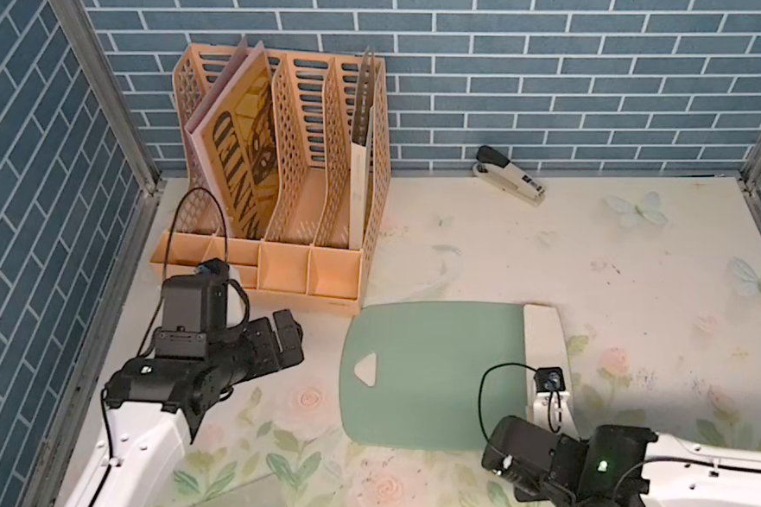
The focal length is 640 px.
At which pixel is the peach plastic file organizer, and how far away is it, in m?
(303, 254), 0.998 m
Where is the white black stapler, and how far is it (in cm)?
(491, 165), 119.7 cm
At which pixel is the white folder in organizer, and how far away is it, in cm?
(358, 149), 85.2 cm
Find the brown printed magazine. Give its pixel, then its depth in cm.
(233, 133), 95.4 cm
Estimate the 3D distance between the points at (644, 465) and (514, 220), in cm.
65.2
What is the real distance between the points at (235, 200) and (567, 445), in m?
0.631
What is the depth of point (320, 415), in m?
0.927
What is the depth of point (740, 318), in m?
1.047
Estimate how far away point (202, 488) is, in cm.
85.7
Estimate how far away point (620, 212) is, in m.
1.191
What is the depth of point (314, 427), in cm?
91.9
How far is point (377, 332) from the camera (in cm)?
103.0
